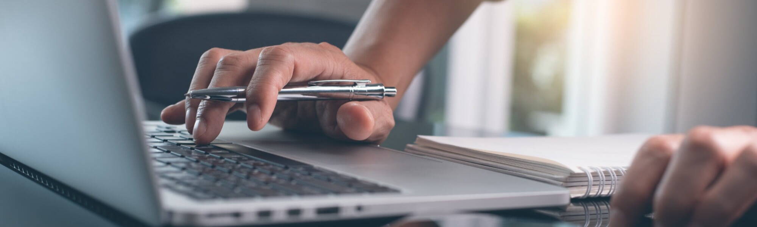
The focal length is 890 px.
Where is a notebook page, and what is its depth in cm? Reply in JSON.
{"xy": [556, 150], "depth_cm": 66.9}
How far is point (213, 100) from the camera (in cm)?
67.8
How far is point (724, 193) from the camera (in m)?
0.46
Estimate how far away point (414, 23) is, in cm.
98.6
